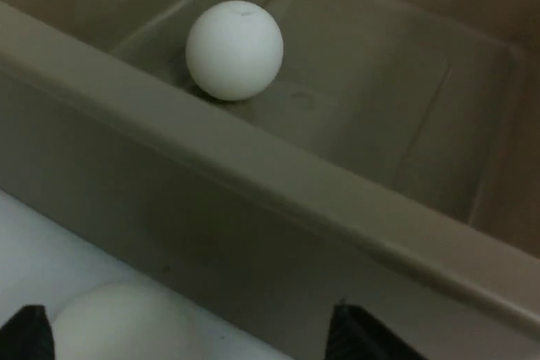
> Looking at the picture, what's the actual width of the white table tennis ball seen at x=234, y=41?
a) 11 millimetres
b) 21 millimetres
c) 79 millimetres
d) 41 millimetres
d
